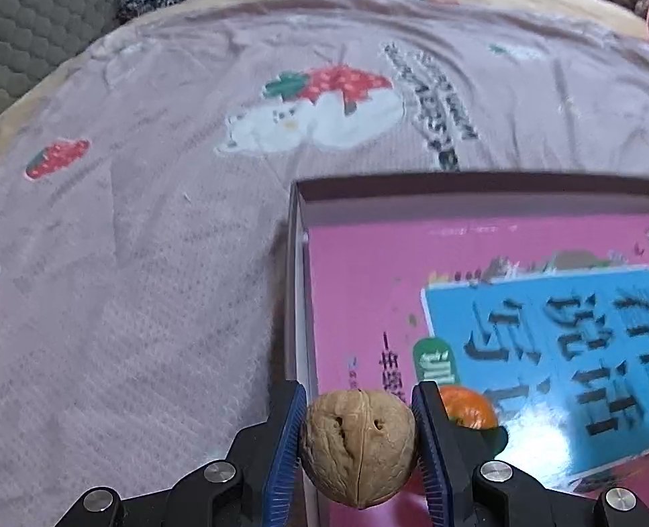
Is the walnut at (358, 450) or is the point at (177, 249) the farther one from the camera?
The point at (177, 249).

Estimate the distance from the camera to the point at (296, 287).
Roughly 194 mm.

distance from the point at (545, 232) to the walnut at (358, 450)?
Roughly 203 mm.

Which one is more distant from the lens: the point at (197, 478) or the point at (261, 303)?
The point at (261, 303).

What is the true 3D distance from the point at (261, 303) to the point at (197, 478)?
Roughly 139 mm.

